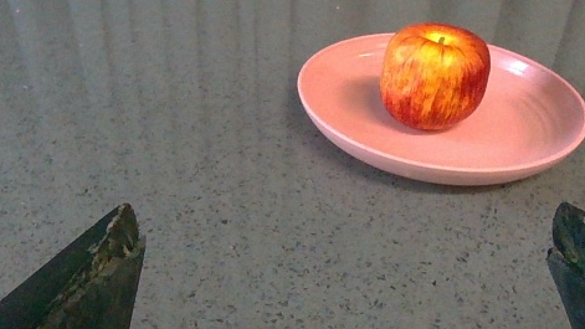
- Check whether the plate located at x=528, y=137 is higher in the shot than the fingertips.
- yes
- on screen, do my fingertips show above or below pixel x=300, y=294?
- above
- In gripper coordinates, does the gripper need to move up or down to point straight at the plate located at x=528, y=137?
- down
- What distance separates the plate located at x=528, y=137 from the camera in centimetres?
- 33.3 cm
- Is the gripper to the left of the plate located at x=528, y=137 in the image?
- yes
